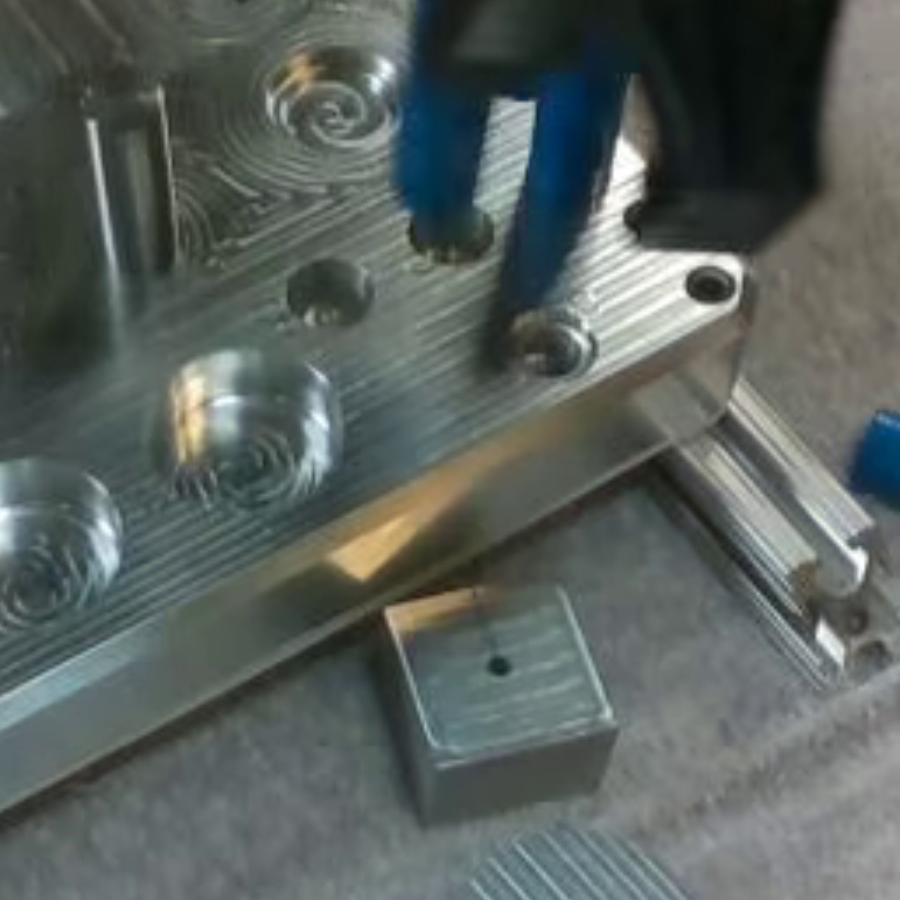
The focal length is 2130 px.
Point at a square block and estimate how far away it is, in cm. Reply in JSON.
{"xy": [492, 684], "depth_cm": 43.6}
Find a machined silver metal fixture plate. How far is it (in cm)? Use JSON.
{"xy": [57, 386], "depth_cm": 44.3}
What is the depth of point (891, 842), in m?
0.45
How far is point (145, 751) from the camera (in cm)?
46.4
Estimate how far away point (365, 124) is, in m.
0.48
